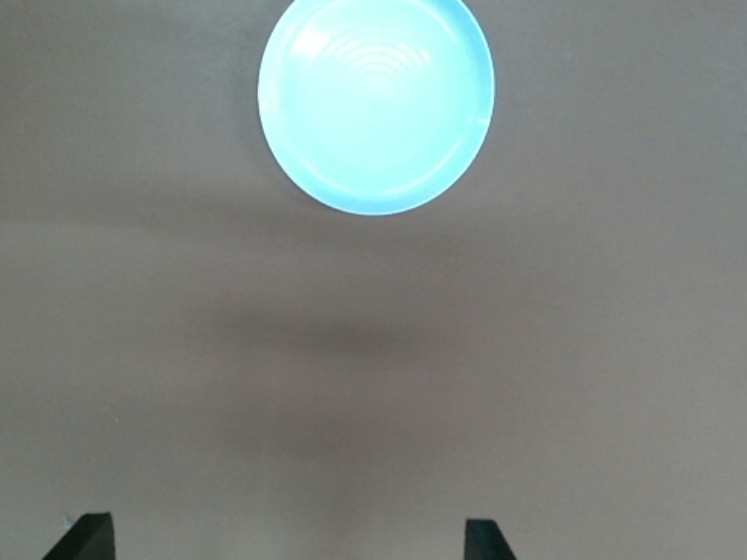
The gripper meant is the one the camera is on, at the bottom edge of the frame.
Is the gripper more to the left than the plate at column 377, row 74 is? yes
Robot self-check: advance 56 centimetres in gripper direction; still short of the plate? no
